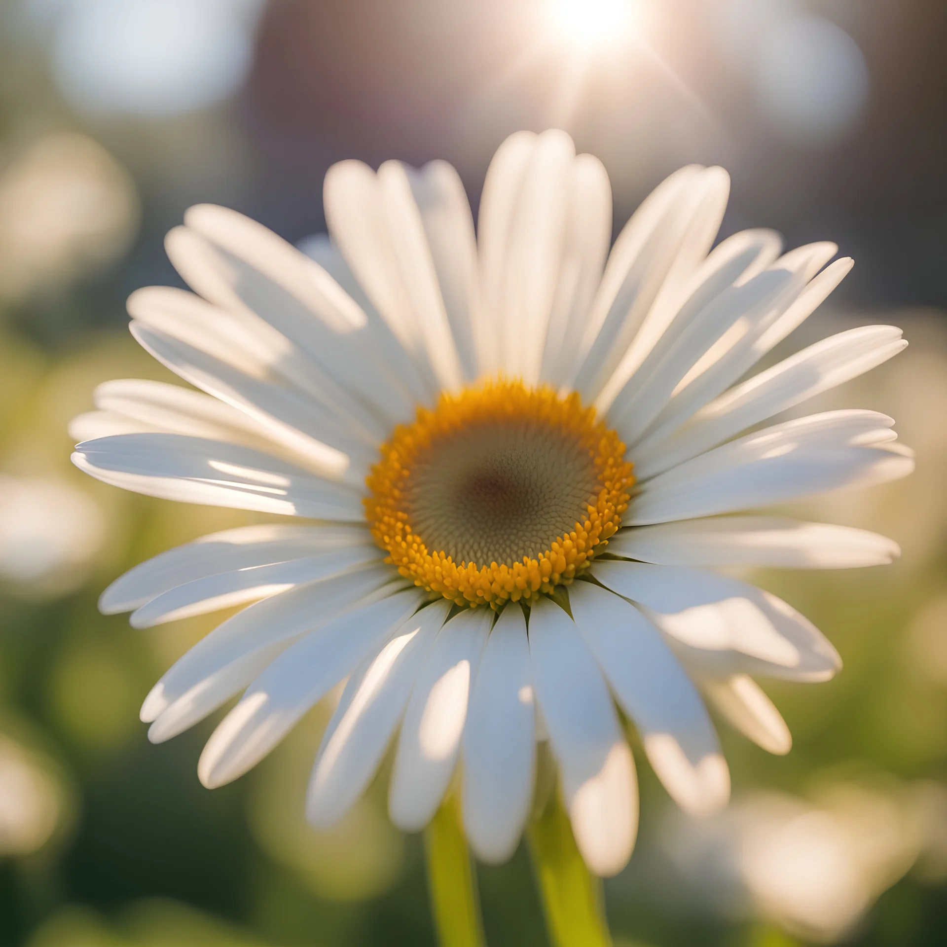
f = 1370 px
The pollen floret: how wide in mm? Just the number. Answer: 19
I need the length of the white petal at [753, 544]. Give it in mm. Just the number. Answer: 17
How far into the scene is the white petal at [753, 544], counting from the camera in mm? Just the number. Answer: 78
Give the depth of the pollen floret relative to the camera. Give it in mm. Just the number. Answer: 103
